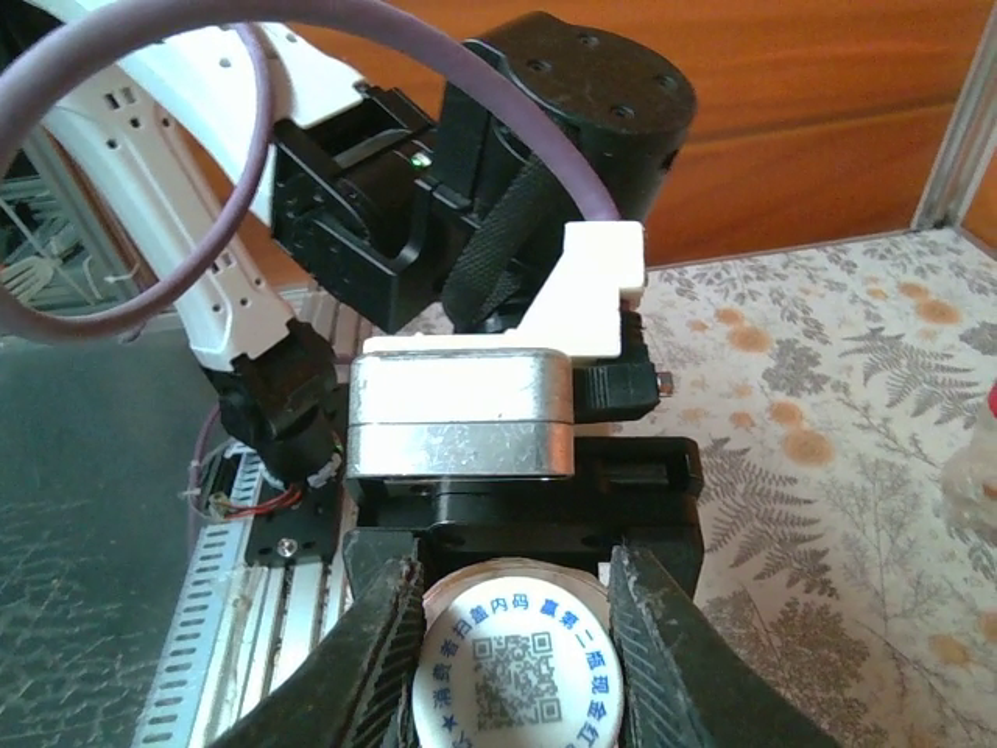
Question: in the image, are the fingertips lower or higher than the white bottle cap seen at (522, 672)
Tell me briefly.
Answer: The fingertips are higher in the image.

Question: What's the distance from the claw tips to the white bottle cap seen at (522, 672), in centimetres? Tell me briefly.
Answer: The white bottle cap seen at (522, 672) is 1.6 centimetres away.

